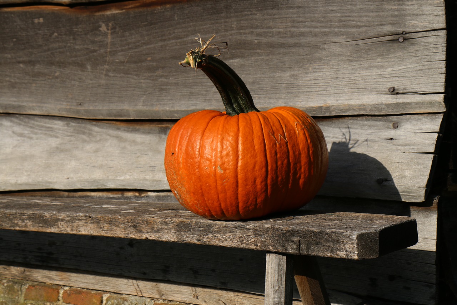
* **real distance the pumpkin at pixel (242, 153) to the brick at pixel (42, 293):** 873 mm.
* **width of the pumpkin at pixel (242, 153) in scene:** 269 mm.
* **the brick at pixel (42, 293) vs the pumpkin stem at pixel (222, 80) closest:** The pumpkin stem.
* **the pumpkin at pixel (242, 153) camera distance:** 1102 mm.
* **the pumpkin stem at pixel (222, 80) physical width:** 43 mm.
